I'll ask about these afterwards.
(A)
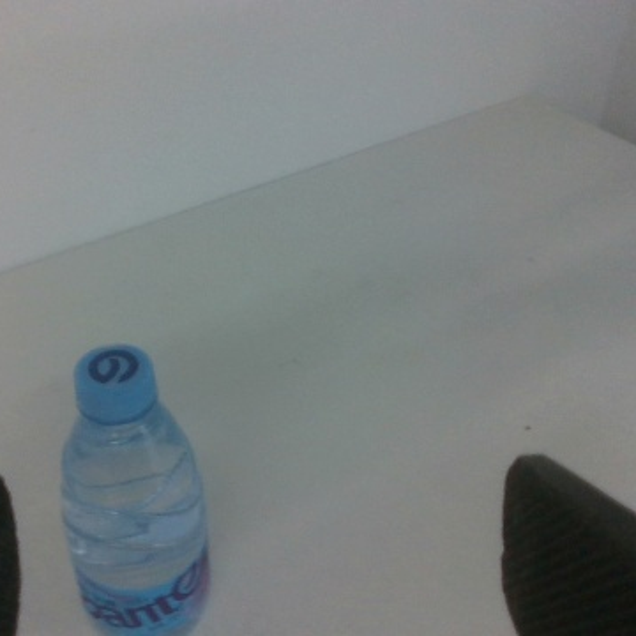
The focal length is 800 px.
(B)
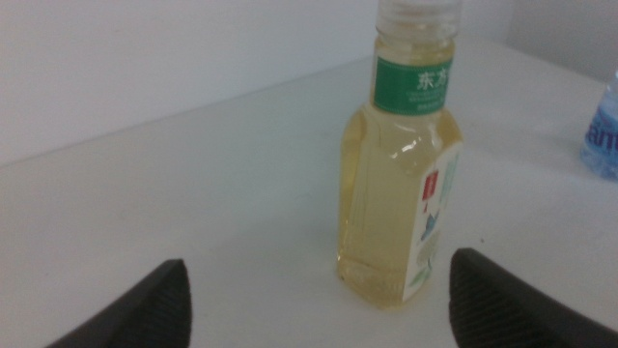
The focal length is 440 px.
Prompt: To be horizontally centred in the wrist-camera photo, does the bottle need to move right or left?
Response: left

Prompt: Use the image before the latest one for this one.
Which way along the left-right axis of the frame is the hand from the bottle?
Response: right

